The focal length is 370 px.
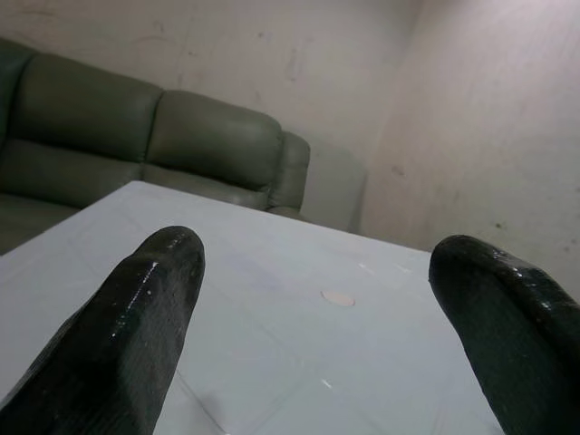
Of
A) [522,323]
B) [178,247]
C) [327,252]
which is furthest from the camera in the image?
[327,252]

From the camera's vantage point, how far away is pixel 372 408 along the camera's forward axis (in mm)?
319

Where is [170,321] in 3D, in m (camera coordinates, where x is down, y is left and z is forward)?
(0.023, 0.026, 0.078)

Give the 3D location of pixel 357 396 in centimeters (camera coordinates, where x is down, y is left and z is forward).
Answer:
(16.3, -5.5, 32.9)

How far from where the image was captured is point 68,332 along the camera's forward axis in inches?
2.34

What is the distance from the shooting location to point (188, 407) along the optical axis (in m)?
0.262

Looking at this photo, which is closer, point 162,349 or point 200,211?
point 162,349

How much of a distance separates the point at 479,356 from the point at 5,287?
39.6 centimetres

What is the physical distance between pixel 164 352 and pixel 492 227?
3.632ft

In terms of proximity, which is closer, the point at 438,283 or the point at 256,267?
the point at 438,283

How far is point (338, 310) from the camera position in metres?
0.487

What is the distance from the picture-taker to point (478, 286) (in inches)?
3.20

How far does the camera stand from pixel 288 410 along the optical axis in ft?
0.944

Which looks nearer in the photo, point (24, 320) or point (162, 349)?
point (162, 349)

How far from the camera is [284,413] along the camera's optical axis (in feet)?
0.932

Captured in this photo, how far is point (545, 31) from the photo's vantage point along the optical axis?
102.9 cm

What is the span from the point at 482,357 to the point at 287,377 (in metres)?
0.276

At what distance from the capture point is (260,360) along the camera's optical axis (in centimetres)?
33.8

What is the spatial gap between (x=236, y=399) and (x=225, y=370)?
0.033 m

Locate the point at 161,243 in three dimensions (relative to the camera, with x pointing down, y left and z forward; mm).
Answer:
(7, 32, 87)

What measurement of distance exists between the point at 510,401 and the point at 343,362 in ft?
1.058

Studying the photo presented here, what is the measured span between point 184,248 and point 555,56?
1211 millimetres

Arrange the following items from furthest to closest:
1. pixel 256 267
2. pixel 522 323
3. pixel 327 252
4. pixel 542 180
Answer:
pixel 542 180, pixel 327 252, pixel 256 267, pixel 522 323
